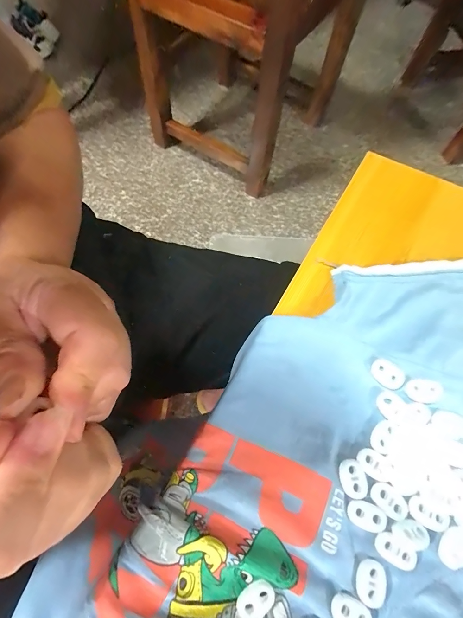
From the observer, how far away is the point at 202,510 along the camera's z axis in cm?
18.4

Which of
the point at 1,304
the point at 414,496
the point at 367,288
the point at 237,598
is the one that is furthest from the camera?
the point at 367,288

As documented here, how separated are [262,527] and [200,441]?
63 mm

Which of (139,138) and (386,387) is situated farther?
(139,138)

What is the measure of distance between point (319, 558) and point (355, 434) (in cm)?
7.7

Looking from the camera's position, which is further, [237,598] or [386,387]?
[386,387]

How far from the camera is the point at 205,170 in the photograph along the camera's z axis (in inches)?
41.14

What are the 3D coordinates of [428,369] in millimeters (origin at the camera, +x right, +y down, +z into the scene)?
(136, 43, 224)

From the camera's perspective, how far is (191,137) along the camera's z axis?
1.07m

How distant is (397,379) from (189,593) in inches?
7.45

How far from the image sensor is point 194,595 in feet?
0.54

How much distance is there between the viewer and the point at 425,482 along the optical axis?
0.19 metres

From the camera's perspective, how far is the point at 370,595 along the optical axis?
0.17 metres

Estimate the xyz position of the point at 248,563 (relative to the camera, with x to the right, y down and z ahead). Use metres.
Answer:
(0.009, 0.145, 0.167)

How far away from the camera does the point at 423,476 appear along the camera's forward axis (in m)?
0.20

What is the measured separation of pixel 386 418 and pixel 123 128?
4.006 ft

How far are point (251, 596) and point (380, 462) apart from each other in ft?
0.36

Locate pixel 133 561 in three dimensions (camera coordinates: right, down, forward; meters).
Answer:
(-0.059, 0.151, 0.170)

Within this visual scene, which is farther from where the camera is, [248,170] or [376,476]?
[248,170]

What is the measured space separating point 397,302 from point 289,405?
117 millimetres

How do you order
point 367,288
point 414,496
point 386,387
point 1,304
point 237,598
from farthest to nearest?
point 367,288
point 386,387
point 414,496
point 237,598
point 1,304

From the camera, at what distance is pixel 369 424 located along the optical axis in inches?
8.26

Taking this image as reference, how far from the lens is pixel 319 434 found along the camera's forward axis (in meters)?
0.20
